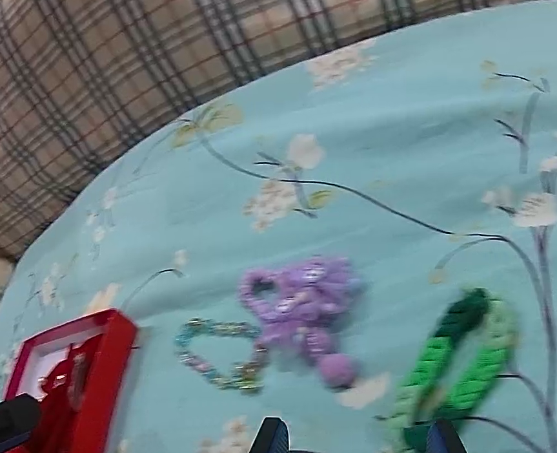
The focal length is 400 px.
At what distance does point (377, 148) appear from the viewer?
9.92 inches

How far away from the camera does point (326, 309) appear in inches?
7.93

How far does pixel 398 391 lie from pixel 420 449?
0.04m

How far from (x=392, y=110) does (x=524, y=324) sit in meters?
0.17

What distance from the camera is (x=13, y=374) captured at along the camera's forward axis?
0.35 m

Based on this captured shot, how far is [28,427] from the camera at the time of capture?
155 millimetres

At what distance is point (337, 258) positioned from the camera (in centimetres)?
23.1

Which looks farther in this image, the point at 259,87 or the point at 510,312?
the point at 259,87

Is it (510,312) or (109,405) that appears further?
(109,405)

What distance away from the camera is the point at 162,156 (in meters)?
0.39

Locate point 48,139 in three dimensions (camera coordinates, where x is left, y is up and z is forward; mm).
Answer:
(295, 128, 445)

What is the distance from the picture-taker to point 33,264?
49.5 centimetres

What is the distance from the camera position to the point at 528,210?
16.7 centimetres

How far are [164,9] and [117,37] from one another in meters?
0.06

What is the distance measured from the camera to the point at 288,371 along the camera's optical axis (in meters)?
0.20

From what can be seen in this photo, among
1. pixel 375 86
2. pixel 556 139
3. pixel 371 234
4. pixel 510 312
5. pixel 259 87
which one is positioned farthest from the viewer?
pixel 259 87

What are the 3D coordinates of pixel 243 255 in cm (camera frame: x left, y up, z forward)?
(2.5, -2.0, 27.6)

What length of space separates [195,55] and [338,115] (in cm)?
18.3

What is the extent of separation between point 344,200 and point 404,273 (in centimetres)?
7.0

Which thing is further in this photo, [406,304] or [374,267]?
[374,267]

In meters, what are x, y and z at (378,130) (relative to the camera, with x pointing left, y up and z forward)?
(-0.063, 0.066, 0.257)

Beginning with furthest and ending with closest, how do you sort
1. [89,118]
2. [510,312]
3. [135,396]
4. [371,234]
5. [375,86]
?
[89,118] → [375,86] → [135,396] → [371,234] → [510,312]

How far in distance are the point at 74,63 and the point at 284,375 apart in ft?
1.32
